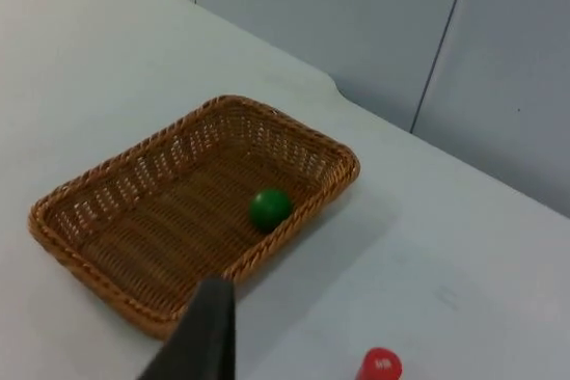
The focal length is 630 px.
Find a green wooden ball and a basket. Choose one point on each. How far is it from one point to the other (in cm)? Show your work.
Green wooden ball: pixel (271, 206), depth ≈ 61.4 cm
Basket: pixel (153, 221), depth ≈ 64.0 cm
Difference across the image ≈ 12.0 cm
Depth difference = 64.0 - 61.4 = 2.6 cm
Straight-line distance = √(difference across the image² + depth difference²) = √(12.0² + 2.6²) = 12.3 cm
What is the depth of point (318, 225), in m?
0.669
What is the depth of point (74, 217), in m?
0.603
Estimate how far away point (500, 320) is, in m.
0.597
